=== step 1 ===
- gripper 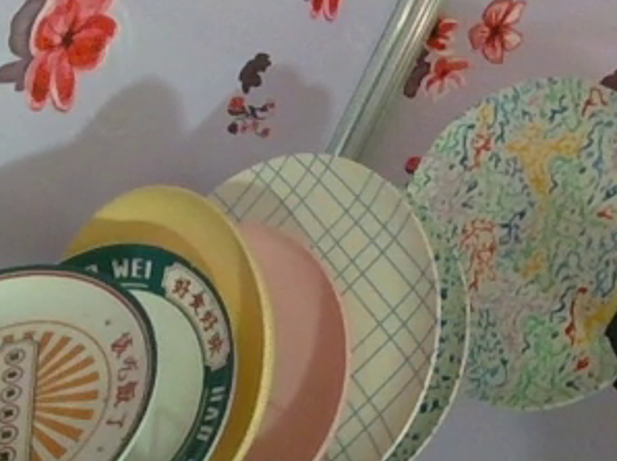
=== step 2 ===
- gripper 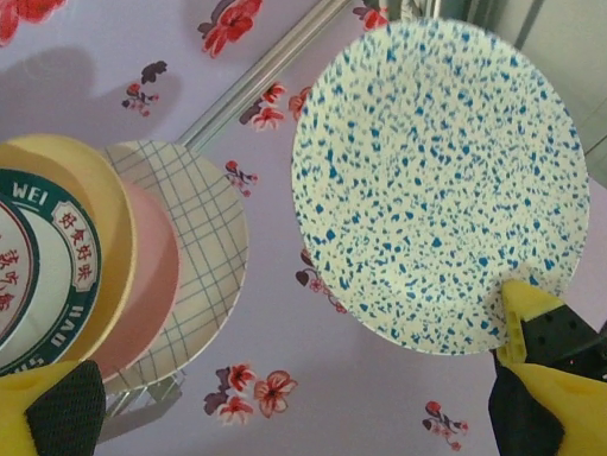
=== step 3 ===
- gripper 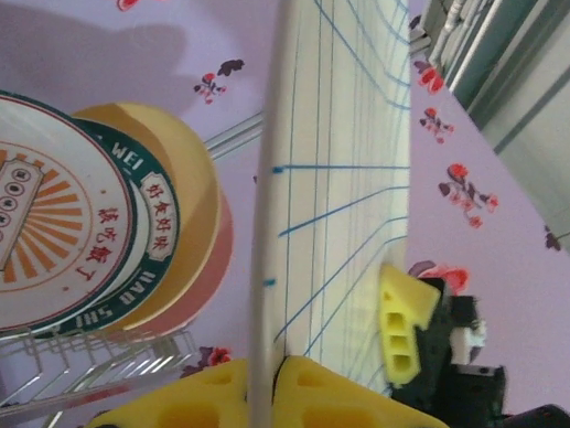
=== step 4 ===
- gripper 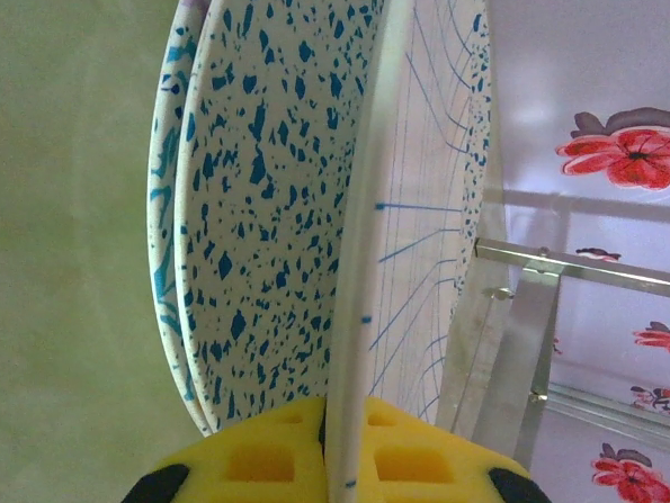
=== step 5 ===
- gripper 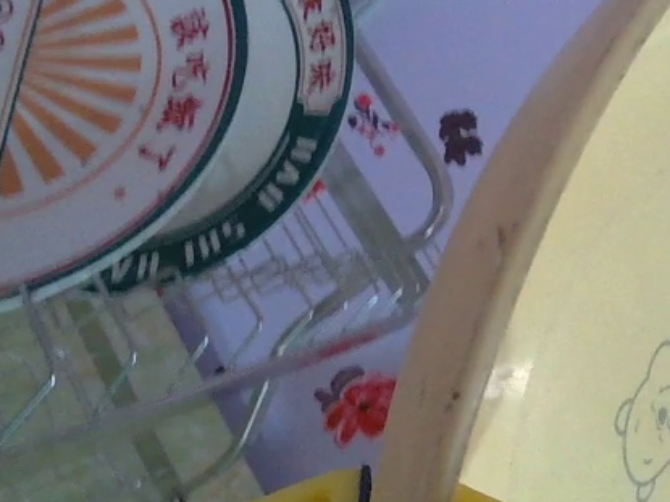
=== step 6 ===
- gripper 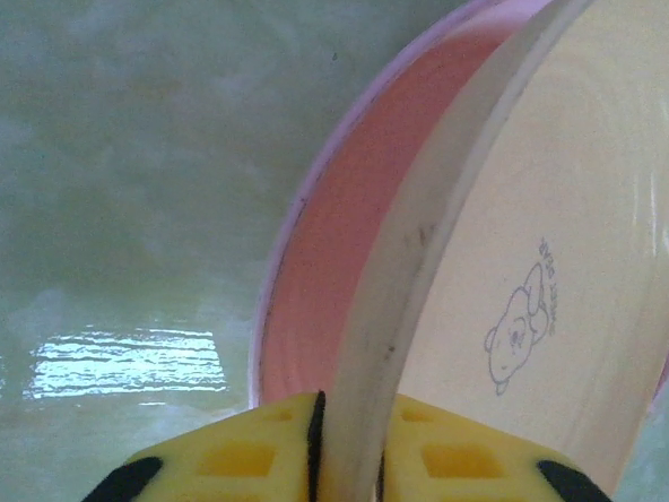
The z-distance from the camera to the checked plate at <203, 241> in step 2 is 453 mm.
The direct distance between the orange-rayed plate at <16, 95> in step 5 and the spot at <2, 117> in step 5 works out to 8 mm.
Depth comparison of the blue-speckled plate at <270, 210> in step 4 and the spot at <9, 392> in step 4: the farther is the blue-speckled plate at <270, 210> in step 4.
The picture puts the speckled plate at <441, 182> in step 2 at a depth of 352 mm.
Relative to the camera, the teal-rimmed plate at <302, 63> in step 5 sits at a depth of 251 mm.
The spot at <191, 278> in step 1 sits 480 mm from the camera.
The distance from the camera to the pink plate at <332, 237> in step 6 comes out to 126 mm.
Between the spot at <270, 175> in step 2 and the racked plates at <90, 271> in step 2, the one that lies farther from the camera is the spot at <270, 175> in step 2.
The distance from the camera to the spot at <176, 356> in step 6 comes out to 123 mm.
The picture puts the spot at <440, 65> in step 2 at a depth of 348 mm.
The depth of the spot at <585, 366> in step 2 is 335 mm.
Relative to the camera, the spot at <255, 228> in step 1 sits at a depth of 559 mm.
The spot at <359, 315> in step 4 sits 62 mm from the camera.
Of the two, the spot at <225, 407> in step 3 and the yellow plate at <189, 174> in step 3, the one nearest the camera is the spot at <225, 407> in step 3.
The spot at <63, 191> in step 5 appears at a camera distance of 194 mm.
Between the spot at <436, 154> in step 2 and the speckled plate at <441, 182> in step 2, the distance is 21 mm.
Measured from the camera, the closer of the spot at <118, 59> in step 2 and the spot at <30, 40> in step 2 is the spot at <30, 40> in step 2.
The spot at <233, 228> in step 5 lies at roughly 242 mm from the camera.
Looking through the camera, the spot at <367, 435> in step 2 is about 673 mm away.
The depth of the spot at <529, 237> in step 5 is 60 mm.
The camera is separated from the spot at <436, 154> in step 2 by 350 mm.
